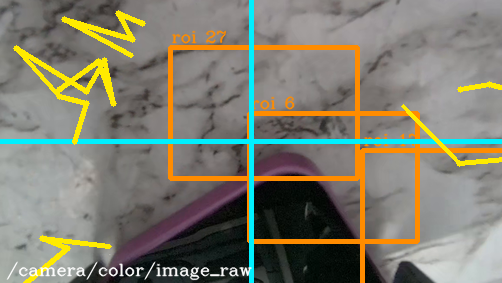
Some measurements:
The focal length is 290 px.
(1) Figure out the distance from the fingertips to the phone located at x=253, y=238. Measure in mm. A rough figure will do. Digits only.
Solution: 19
